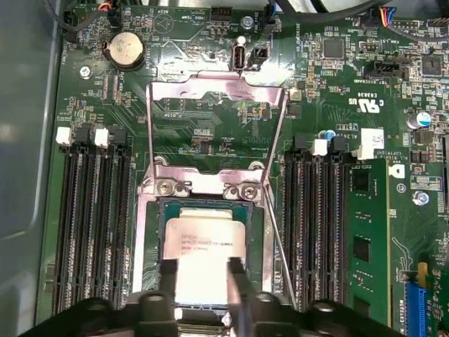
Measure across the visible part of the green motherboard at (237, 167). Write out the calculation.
Physical size ≈ 22.5 cm
Endpoints: (51, 161), (446, 175)
Size in pixels = √((446 − 51)² + (175 − 161)²) = 395 px
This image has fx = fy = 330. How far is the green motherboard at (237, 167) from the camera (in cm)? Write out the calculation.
Distance = focal length × physical size / size in pixels = 330 × 22.5 / 395 = 18.8 cm
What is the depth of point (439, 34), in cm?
19.8
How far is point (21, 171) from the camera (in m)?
0.165
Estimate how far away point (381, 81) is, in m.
0.194
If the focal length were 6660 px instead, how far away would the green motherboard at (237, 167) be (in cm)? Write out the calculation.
Distance = focal length × physical size / size in pixels = 6660 × 22.5 / 395 = 379.4 cm
